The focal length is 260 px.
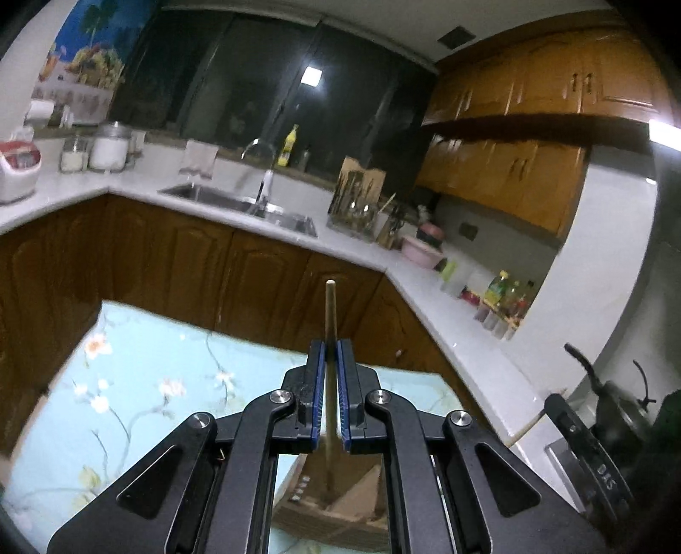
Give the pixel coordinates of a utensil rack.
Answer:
(355, 204)

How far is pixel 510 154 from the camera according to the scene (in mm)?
869

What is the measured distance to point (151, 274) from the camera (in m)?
1.09

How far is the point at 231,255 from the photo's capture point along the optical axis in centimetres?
111.4

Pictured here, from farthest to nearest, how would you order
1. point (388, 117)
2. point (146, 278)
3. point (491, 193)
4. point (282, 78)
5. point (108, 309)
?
point (388, 117)
point (282, 78)
point (146, 278)
point (491, 193)
point (108, 309)

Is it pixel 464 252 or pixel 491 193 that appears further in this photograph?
pixel 464 252

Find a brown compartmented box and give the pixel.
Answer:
(340, 507)

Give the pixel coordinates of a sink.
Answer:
[238,204]

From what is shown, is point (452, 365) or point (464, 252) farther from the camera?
point (464, 252)

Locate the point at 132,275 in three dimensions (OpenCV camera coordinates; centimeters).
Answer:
(-100.4, -2.1, 107.7)

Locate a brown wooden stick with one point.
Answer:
(330, 307)

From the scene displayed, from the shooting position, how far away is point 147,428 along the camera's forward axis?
0.24 metres

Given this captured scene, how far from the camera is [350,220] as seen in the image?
150.2 cm

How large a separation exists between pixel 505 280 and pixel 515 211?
369 millimetres

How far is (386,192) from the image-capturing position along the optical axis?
1.74m

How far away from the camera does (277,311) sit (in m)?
1.27

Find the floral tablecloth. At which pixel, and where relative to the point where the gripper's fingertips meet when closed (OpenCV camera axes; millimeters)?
(141, 383), offset (-280, 121, 168)

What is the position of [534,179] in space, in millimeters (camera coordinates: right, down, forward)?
(809, -393, 732)

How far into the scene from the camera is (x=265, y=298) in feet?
4.04

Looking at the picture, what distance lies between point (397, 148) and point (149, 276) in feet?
5.74

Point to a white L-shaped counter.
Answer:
(425, 298)

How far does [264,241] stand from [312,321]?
475mm

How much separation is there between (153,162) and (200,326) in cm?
112.4
